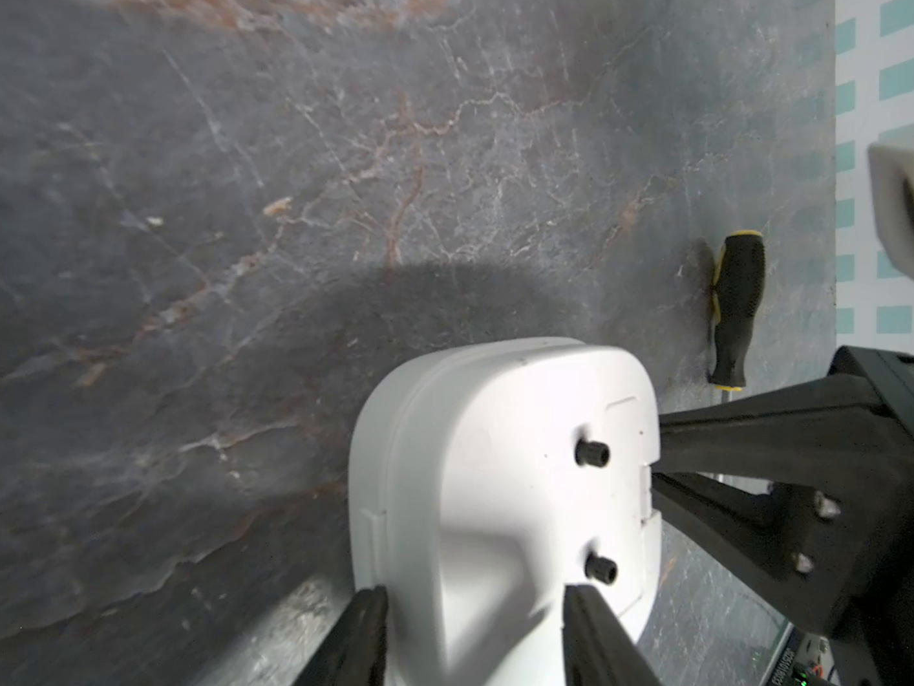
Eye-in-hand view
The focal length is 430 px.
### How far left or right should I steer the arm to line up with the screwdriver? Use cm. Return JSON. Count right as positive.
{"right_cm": 14.5}

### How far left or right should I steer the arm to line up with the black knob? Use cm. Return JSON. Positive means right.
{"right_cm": 3.5}

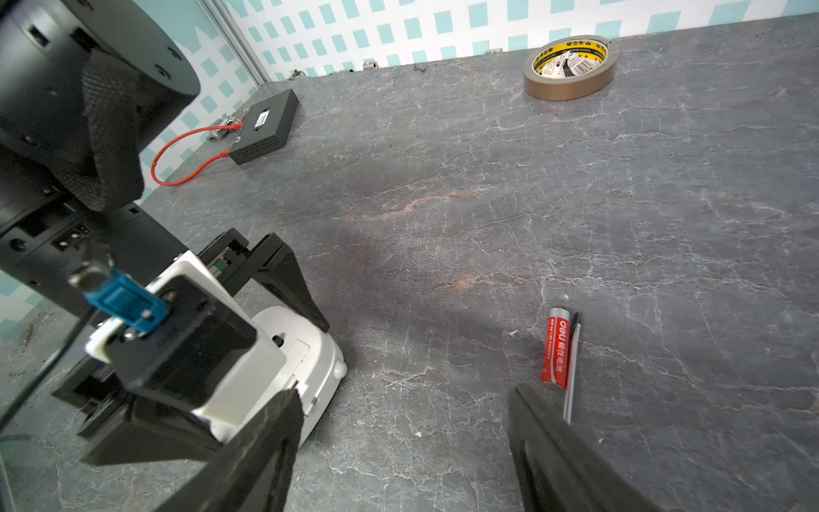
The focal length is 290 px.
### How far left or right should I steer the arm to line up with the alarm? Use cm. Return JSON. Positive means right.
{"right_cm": -7.5}

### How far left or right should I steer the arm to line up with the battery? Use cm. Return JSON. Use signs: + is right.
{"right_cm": 10.0}

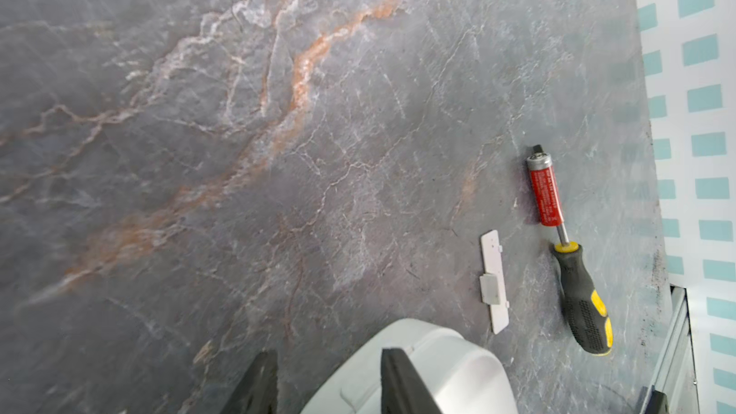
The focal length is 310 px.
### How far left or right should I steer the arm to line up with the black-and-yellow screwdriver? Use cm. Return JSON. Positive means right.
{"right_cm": 19.1}

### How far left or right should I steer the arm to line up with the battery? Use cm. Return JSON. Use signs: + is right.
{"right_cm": 15.2}

